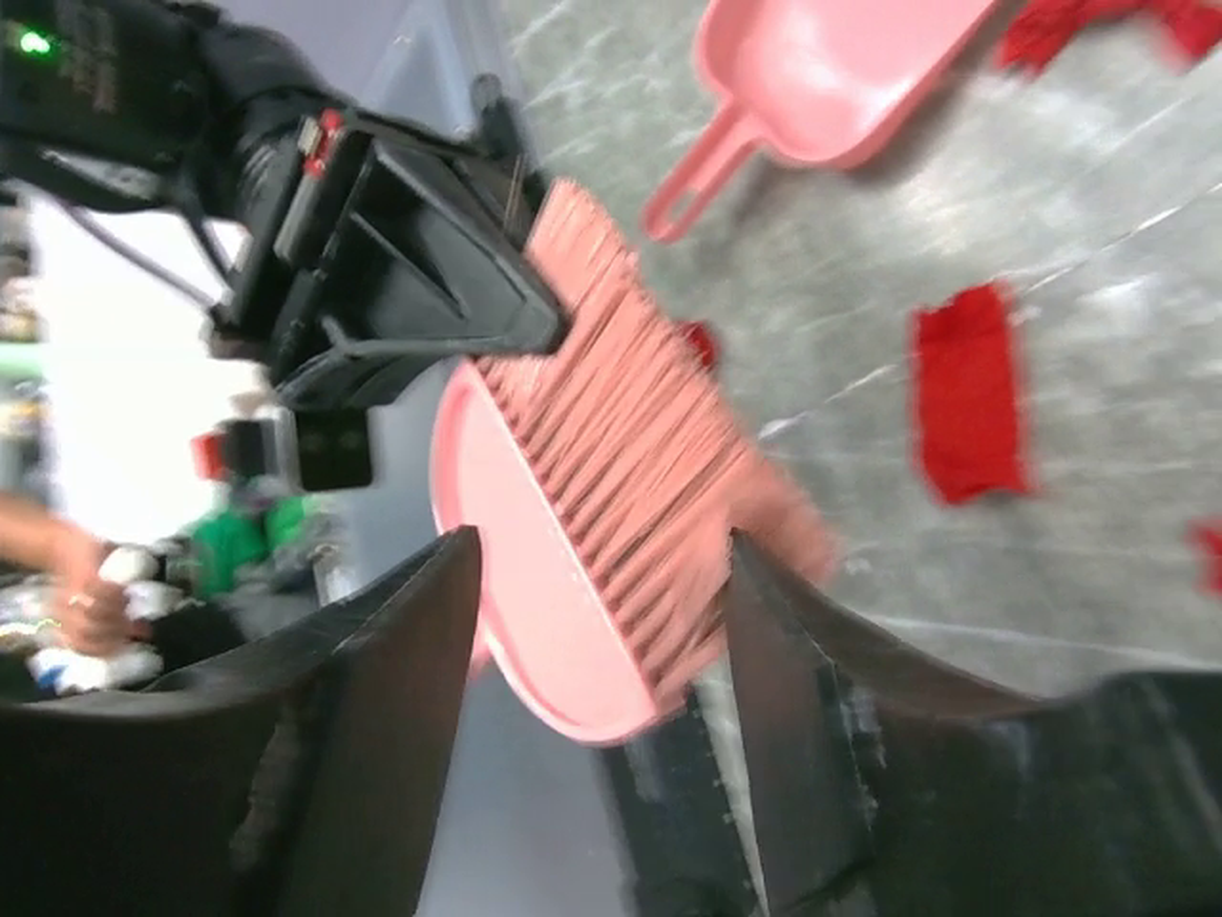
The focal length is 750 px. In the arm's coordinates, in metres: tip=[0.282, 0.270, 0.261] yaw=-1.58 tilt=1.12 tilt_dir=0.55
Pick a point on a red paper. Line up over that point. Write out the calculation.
Red paper: pixel (969, 425)
Where the gripper would land: (711, 534)
Offset right in the image ≈ -0.032 m (measured parallel to the ground, though from here the point appears right of the landing spot)
Offset up in the image ≈ 0.031 m
Image right, in the arm's axes = (cos(yaw), sin(yaw)) = (cos(-1.58), sin(-1.58)) = (-0.009, -1.000)
Image up, in the arm's axes = (-sin(yaw), cos(yaw)) = (1.000, -0.009)
Move = offset right × image right + offset up × image up = -0.032 × (-0.009, -1.000) + 0.031 × (1.000, -0.009) = (0.031, 0.032) m
Target = tip + move = (0.282, 0.270) + (0.031, 0.032) = (0.313, 0.302) m
Length of the move = √(0.031² + 0.032²) = 0.045 m
Lined up to begin with (within 0.02 m)? 0.045 ≥ 0.02, so no
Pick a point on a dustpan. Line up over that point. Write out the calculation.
Dustpan: pixel (816, 81)
Where the gripper would land: (711, 534)
Offset right in the image ≈ -0.112 m (measured parallel to the ground, though from here the point appears right of the landing spot)
Offset up in the image ≈ 0.213 m
Image right, in the arm's axes = (cos(yaw), sin(yaw)) = (cos(-1.58), sin(-1.58)) = (-0.009, -1.000)
Image up, in the arm's axes = (-sin(yaw), cos(yaw)) = (1.000, -0.009)
Move = offset right × image right + offset up × image up = -0.112 × (-0.009, -1.000) + 0.213 × (1.000, -0.009) = (0.214, 0.110) m
Target = tip + move = (0.282, 0.270) + (0.214, 0.110) = (0.496, 0.380) m
Length of the move = √(0.214² + 0.110²) = 0.241 m
Lined up to begin with (within 0.02 m)? 0.241 ≥ 0.02, so no
